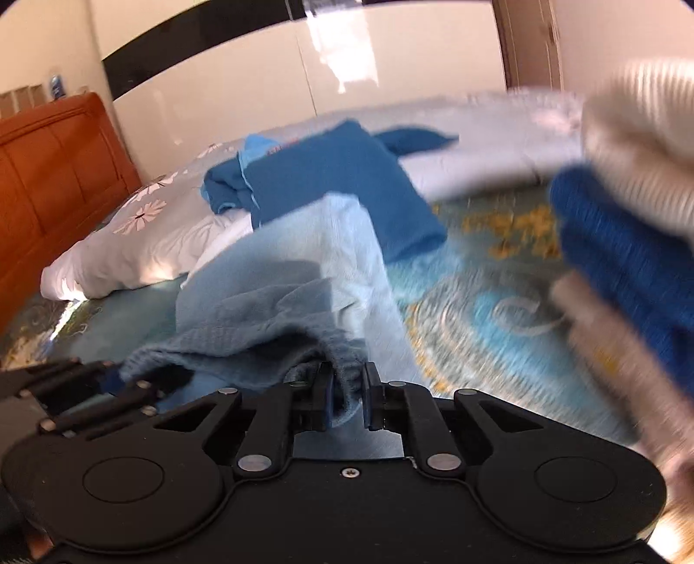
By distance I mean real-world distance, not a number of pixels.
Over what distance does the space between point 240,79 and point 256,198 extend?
135.0cm

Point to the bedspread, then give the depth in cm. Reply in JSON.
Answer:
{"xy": [476, 313], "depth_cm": 24.7}

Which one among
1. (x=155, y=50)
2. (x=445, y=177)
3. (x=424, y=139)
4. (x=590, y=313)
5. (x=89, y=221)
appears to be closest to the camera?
(x=590, y=313)

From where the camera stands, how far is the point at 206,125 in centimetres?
137.8

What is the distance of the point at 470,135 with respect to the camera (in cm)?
50.5

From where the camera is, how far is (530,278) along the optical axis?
0.856 ft

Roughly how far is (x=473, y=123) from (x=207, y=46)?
1417 mm

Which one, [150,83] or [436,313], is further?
[150,83]

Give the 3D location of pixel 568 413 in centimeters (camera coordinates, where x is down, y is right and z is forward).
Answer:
(7.6, 13.3, 15.6)

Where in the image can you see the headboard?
[51, 174]

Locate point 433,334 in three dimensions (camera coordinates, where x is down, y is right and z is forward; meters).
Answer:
(0.034, 0.062, 0.241)

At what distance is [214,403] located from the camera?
0.077 m

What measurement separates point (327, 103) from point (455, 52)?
725 mm

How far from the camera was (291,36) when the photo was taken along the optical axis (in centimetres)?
117.5

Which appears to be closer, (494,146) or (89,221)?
(494,146)

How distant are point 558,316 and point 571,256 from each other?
5.9cm

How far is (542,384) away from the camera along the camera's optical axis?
0.588ft

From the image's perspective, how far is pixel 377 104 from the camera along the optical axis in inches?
55.91

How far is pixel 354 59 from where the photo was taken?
4.188 ft
